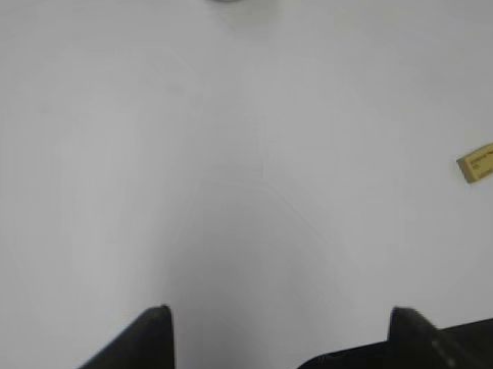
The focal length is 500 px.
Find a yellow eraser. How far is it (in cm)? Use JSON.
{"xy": [487, 160], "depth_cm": 39.7}
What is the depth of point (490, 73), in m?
0.415
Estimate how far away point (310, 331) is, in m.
0.368
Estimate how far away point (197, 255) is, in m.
0.358
